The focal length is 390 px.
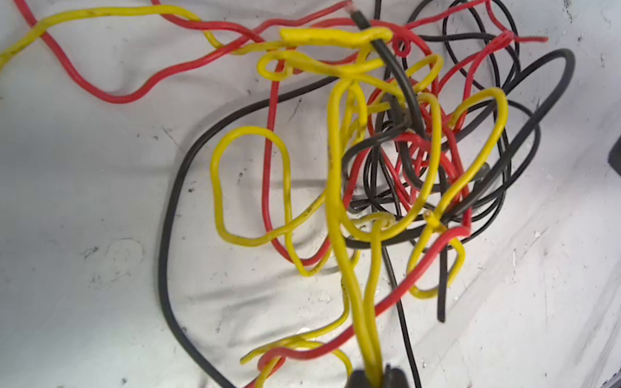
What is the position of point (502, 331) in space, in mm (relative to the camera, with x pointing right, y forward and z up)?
(135, 261, -90)

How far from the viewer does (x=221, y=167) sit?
178mm

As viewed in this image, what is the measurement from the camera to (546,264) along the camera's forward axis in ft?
0.94

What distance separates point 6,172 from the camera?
148 millimetres

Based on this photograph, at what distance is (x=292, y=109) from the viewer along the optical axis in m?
0.19

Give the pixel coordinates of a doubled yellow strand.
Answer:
[345,263]

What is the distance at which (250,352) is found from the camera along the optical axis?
183 millimetres

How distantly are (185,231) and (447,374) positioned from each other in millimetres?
174

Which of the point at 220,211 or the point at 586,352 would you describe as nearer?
the point at 220,211

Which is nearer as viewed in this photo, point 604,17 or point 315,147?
point 315,147

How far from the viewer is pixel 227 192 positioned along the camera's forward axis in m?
0.18

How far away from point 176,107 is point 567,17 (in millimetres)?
327

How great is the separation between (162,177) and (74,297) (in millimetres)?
48

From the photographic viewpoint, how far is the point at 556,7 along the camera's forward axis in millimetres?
297

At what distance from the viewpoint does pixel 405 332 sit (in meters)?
0.22

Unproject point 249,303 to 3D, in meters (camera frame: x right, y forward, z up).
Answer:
(-0.025, 0.184, -0.045)

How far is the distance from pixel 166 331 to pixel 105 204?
0.05 metres

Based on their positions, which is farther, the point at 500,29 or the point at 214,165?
the point at 500,29
